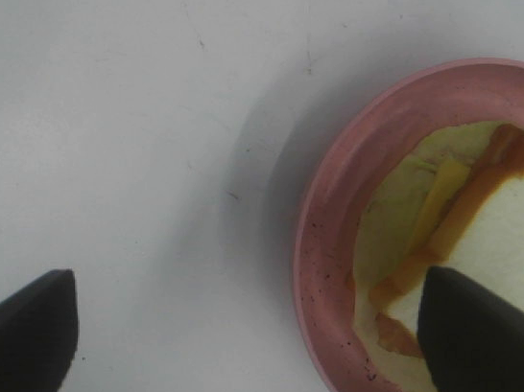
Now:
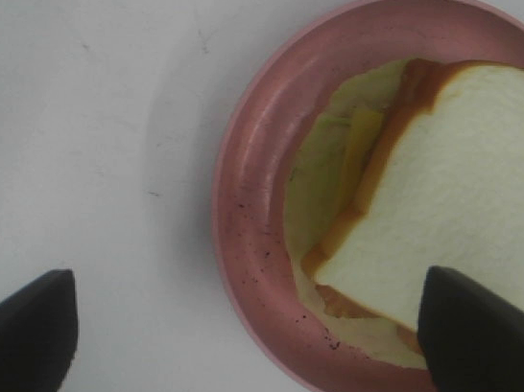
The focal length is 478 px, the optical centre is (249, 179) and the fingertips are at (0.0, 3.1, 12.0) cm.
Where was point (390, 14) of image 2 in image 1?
[488, 77]
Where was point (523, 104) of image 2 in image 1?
out of view
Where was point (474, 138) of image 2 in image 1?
out of view
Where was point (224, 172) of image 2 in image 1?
[315, 192]
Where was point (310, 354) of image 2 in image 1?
[350, 380]
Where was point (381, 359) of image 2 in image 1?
out of view
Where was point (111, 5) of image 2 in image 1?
[234, 10]
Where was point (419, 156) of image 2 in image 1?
[504, 217]
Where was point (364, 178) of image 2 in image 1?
[443, 225]
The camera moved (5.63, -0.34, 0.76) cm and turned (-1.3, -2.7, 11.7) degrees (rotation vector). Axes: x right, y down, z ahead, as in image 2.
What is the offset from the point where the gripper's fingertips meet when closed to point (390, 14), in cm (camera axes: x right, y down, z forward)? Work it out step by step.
Match in image 1: (488, 77)
Lens distortion: small
Corrected for the turn = (488, 77) rotated by (1.3, 2.7, -11.7) degrees = (490, 13)
Shift in x = 490 - 390 = 100 px
Pixels from centre = 490 - 249 = 241 px
Depth = (focal length * move right - pixels from centre * move ahead) / shift = (478 * 5.63 - 241 * 0.76) / 100 = (2691.14 - 183.16) / 100 = 2507.98 / 100 = 25.1 cm
Right of the camera = (x - centre x) * depth / focal length = (390 - 249) * 25.1 / 478 = 7.4 cm
Down from the camera = (y - centre y) * depth / focal length = (14 - 179) * 25.1 / 478 = -8.7 cm
Offset = (right, down, depth) - fingertips = (7.4, -8.7, 25.1) - (0.0, 3.1, 12.0) = (7.4, -11.8, 13.1) cm
Would closing now pinch that exact spot? no
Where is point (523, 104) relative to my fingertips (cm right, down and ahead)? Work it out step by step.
Match in image 1: out of view, so can't triangulate
Estimated depth ~ 22.4 cm
Right of the camera ~ 12.7 cm
Down from the camera ~ -3.4 cm
Offset = (right, down, depth) - fingertips = (12.7, -3.4, 22.4) - (0.0, 3.1, 12.0) = (12.7, -6.5, 10.4) cm
Would closing now pinch that exact spot? no
